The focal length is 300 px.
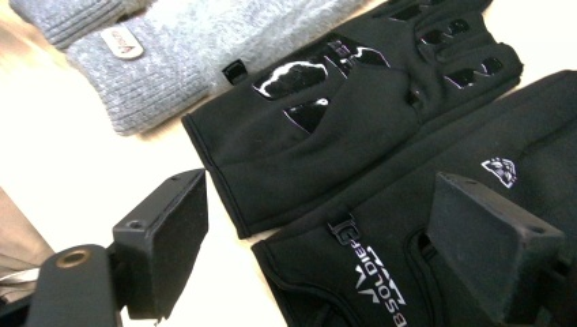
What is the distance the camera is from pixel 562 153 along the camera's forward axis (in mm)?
132

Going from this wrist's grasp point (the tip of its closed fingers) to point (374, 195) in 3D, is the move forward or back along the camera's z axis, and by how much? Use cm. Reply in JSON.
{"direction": "forward", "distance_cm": 2.5}

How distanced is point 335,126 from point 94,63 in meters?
0.146

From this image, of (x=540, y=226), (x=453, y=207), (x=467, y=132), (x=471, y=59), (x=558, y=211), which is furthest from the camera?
(x=471, y=59)

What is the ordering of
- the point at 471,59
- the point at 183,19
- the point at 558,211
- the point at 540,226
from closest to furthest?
the point at 540,226 < the point at 558,211 < the point at 471,59 < the point at 183,19

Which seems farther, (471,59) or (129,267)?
(471,59)

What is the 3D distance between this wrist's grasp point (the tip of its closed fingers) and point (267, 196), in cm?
3.4

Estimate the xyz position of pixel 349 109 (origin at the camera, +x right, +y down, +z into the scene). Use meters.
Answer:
(0.033, -0.029, 0.159)

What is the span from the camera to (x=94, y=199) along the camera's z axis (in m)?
0.174

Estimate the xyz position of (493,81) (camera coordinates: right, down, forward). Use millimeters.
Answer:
(110, -44, 158)

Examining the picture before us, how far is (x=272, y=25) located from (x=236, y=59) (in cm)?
3.3

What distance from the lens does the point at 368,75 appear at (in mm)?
169

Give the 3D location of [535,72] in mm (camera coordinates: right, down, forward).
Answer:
(143, -52, 169)

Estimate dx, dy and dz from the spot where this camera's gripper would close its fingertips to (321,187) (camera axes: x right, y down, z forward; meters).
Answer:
(0.007, 0.005, 0.027)

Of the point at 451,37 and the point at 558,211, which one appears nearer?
the point at 558,211

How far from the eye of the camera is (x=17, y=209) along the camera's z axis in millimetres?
180

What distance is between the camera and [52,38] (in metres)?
0.210

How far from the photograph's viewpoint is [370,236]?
5.08 inches

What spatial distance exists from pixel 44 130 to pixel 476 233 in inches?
10.13

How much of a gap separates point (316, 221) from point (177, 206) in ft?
0.240

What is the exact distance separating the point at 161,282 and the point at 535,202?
14.5 centimetres

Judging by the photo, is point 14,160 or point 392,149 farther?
point 14,160

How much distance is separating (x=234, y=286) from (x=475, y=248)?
0.106 meters

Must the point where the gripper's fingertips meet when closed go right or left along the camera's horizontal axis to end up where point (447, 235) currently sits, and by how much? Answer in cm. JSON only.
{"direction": "right", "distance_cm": 3.7}

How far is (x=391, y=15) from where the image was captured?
0.186 metres

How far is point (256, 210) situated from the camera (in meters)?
0.140

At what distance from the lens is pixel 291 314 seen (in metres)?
0.125
